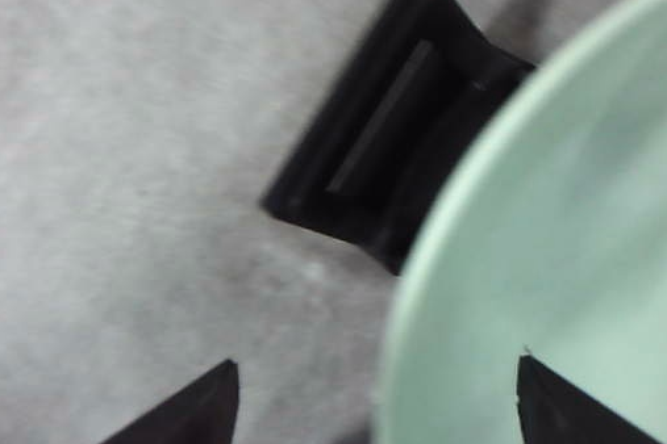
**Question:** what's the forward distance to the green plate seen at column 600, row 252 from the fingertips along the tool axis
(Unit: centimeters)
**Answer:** Approx. 4.3 centimetres.

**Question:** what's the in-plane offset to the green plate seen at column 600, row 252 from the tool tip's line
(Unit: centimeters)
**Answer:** 6.0 centimetres right, then 1.0 centimetres up.

